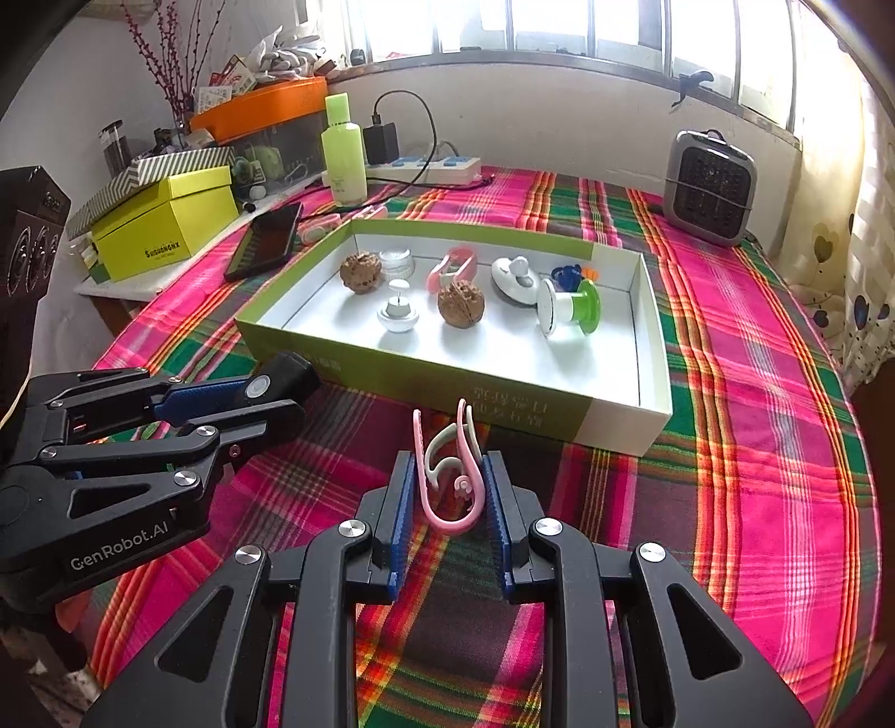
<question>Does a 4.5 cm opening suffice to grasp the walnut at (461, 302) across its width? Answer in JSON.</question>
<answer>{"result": true}</answer>
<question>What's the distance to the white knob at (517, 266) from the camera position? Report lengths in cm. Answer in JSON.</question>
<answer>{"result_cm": 21.5}</answer>
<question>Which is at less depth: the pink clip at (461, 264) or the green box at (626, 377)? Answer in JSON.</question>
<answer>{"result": "green box"}</answer>
